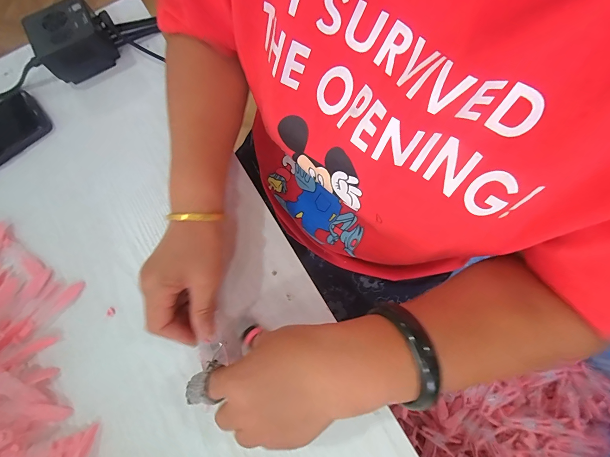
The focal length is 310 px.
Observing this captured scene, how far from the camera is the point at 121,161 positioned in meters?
0.365

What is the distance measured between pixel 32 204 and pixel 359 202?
1.209 ft

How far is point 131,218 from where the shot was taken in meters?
0.341

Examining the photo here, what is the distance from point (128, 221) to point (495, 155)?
13.70 inches

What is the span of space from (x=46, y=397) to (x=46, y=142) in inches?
11.24

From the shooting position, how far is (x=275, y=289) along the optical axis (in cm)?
31.1

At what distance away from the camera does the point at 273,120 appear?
10.85 inches

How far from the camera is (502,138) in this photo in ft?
0.561

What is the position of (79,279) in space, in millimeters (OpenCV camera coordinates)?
(-237, 54, 326)

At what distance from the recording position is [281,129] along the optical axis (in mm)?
268

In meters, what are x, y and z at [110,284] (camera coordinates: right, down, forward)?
(-0.202, 0.058, 0.323)

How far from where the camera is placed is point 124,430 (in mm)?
286

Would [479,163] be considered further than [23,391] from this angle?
No

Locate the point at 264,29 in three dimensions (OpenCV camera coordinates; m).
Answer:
(-0.031, -0.156, 0.236)

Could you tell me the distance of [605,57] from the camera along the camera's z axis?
12.7 centimetres

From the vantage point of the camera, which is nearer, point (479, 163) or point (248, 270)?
point (479, 163)

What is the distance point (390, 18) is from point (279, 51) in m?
0.080

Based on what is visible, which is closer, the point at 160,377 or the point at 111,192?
the point at 160,377

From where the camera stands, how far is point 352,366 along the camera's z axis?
0.202 m

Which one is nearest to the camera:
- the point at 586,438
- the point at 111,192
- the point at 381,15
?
the point at 381,15

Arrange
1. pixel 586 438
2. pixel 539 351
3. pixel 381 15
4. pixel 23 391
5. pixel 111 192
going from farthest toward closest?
1. pixel 586 438
2. pixel 111 192
3. pixel 23 391
4. pixel 539 351
5. pixel 381 15

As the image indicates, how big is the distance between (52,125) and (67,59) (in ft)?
0.271

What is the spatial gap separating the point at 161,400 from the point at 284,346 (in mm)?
153
